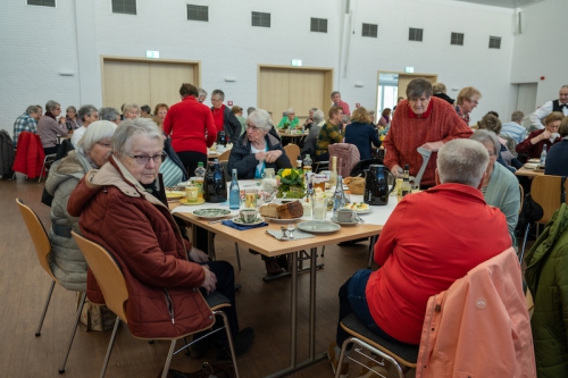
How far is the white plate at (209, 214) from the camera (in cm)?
251.0
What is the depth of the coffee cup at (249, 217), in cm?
237.7
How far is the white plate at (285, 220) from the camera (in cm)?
240.6
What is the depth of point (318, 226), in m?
2.270
